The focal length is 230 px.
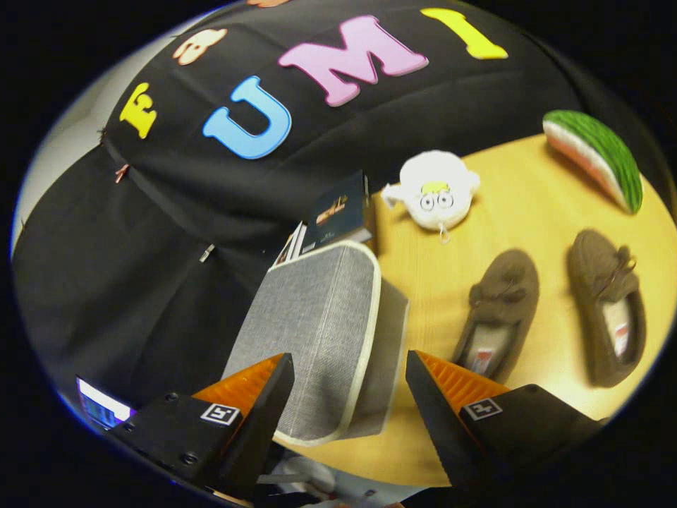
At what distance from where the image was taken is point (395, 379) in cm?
28.5

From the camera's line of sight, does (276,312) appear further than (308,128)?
No

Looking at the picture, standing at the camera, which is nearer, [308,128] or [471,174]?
[471,174]

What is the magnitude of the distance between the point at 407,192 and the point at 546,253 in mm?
284

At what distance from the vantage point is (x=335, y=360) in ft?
0.68

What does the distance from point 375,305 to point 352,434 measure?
0.644 feet

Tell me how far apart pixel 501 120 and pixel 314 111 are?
590 mm

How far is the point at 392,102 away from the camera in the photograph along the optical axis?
0.52 m

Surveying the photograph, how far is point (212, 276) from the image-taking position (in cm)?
99.6

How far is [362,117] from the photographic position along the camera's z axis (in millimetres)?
579

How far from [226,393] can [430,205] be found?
412 millimetres

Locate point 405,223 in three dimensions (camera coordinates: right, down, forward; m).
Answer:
(0.157, -0.084, 0.528)

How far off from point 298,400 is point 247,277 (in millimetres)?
1035

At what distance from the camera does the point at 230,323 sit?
962mm

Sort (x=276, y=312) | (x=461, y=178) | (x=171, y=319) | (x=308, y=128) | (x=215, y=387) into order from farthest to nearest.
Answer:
(x=171, y=319), (x=308, y=128), (x=461, y=178), (x=276, y=312), (x=215, y=387)

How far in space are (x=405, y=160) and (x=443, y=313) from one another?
57.8 cm

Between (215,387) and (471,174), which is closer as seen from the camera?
(215,387)

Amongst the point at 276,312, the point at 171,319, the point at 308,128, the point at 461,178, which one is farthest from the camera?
the point at 171,319

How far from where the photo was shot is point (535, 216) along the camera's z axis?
0.29 metres

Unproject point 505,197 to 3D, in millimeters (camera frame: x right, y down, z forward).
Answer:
(333, -135, 365)

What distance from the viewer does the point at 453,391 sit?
8.1 cm

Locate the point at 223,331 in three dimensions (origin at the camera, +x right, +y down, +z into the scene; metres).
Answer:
(-0.536, 0.402, 0.913)

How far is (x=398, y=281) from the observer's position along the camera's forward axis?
0.42m
